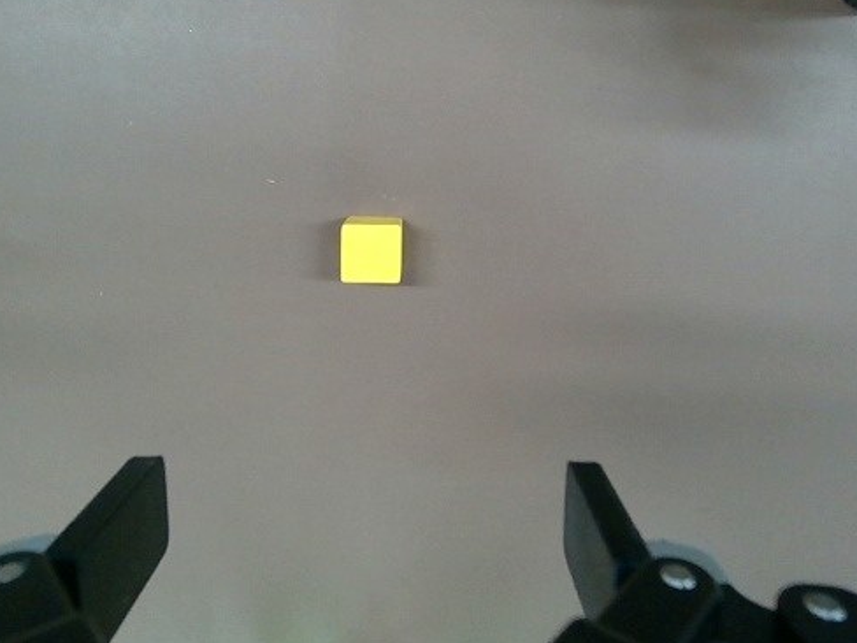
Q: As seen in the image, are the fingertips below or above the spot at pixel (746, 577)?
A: above
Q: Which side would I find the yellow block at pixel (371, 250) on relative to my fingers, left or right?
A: left
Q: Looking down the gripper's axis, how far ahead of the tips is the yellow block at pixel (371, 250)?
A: 39.7cm
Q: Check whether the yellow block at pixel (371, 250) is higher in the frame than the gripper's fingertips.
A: yes
